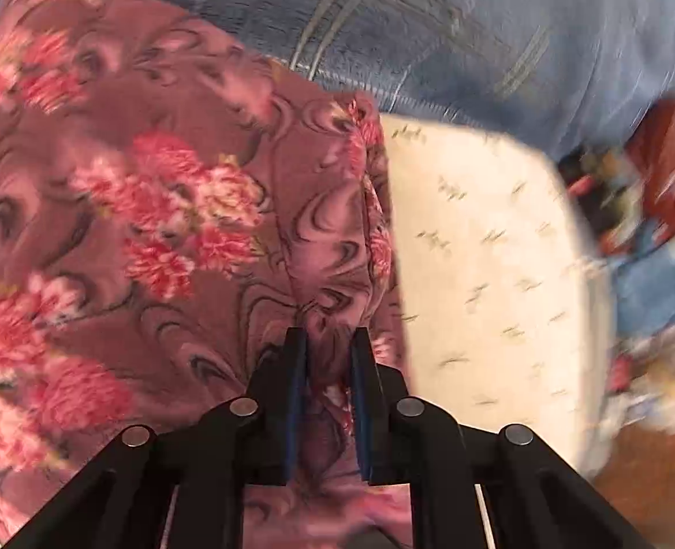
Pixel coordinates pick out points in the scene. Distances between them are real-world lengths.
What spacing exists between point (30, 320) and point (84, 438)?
3.9 centimetres

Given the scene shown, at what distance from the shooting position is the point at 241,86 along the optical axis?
0.118m

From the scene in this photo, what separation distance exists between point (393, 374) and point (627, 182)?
0.463 m

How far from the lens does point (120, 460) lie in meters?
0.057

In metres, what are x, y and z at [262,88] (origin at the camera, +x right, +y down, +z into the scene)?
(-0.029, -0.072, 0.123)

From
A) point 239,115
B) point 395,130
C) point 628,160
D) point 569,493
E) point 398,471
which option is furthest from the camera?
point 628,160

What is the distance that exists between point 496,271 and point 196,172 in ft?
0.706

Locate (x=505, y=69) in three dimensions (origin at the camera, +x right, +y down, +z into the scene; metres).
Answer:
(0.129, -0.152, 0.214)

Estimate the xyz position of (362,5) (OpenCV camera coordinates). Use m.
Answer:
(0.015, -0.153, 0.161)

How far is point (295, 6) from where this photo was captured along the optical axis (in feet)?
0.510

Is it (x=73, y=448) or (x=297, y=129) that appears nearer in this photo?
(x=73, y=448)

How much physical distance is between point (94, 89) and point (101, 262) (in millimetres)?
63

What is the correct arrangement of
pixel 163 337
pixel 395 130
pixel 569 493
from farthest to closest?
pixel 395 130 > pixel 163 337 > pixel 569 493

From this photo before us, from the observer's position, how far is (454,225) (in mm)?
230

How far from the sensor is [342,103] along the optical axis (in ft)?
0.488

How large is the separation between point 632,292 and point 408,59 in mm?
420

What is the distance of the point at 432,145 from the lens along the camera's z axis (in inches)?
8.88

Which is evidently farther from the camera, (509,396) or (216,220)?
(509,396)

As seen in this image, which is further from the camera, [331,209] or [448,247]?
[448,247]

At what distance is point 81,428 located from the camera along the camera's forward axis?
80 mm

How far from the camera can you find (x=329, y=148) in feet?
0.429

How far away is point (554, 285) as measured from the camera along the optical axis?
10.85 inches

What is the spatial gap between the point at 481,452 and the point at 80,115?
152mm
